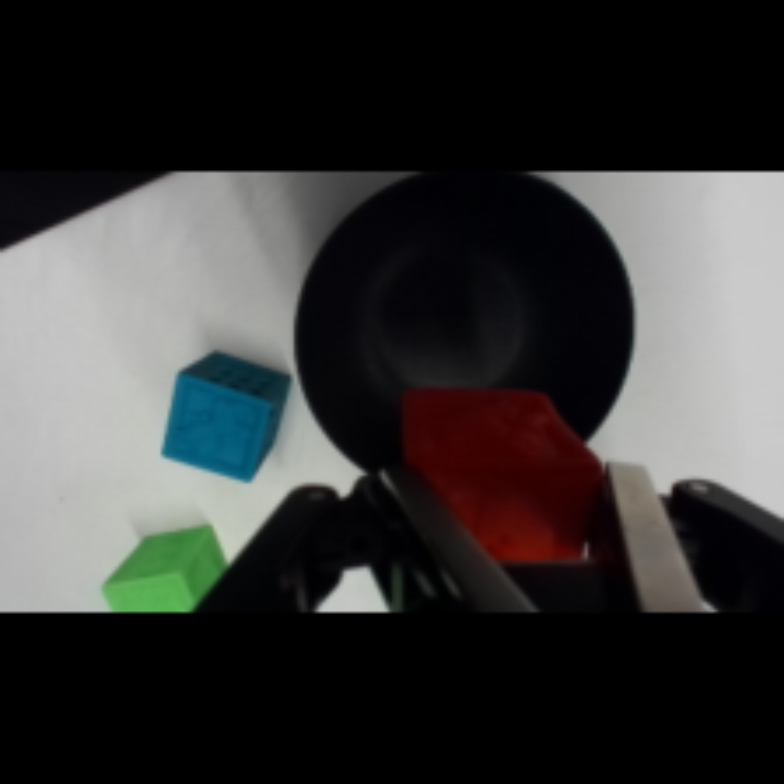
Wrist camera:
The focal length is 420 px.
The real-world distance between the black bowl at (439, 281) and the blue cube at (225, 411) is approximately 15.1 centimetres.
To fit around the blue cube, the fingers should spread 5.7 centimetres.
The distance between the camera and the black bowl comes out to 26.7 centimetres.
